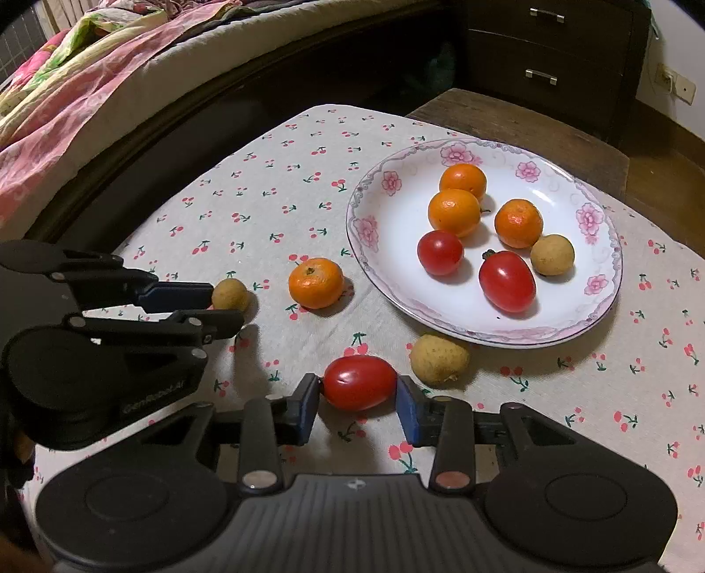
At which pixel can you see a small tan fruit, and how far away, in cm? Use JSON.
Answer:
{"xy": [230, 294], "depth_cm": 19.9}

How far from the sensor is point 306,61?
400 mm

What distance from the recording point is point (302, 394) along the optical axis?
0.377 feet

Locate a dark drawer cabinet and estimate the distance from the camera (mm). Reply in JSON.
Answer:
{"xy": [551, 66], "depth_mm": 588}

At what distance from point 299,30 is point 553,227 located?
0.446 metres

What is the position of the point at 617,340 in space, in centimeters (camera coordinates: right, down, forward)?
(17.1, 2.2, 16.3)

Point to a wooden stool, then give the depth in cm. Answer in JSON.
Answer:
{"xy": [507, 119], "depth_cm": 33.4}

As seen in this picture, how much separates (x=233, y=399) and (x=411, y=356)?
0.108m

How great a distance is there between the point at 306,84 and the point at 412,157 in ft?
1.061

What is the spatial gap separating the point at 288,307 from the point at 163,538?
0.589 ft

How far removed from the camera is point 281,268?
23.0 cm

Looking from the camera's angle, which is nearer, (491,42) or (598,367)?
(598,367)

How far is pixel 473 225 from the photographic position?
0.197m

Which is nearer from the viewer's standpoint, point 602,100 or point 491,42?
point 602,100

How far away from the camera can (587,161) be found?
278 mm

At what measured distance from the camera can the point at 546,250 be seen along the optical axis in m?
0.176

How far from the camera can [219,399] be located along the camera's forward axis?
184mm

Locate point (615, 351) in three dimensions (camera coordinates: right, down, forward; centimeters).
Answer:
(16.6, 2.9, 16.0)

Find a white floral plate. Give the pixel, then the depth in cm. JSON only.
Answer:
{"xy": [379, 238], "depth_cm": 21.1}

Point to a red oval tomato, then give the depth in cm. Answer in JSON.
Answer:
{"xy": [359, 382], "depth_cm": 13.8}

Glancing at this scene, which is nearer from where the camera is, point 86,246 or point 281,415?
point 281,415

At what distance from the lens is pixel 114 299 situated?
0.147m
